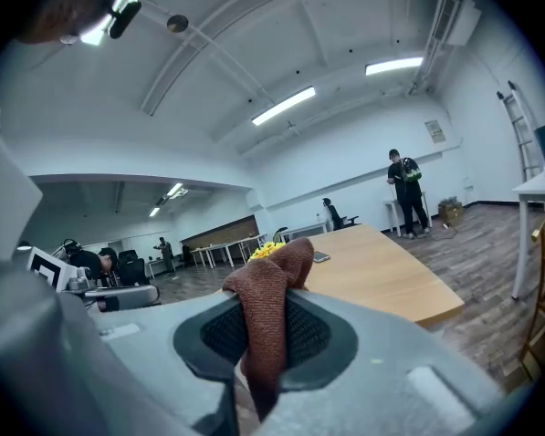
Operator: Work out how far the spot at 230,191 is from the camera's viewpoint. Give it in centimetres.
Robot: 454.7
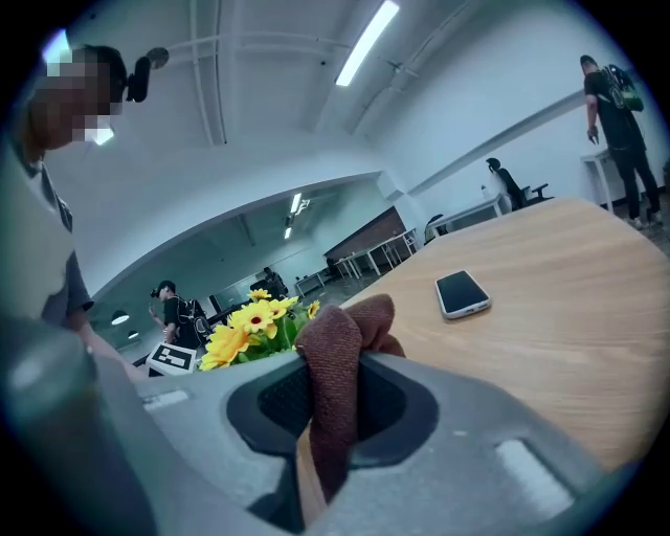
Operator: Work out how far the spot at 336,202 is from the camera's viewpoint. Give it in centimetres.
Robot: 505.0
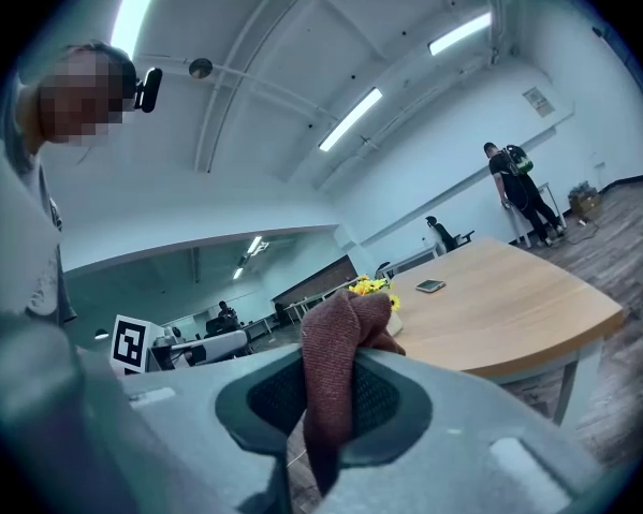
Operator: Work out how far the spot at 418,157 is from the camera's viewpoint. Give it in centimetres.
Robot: 257.0
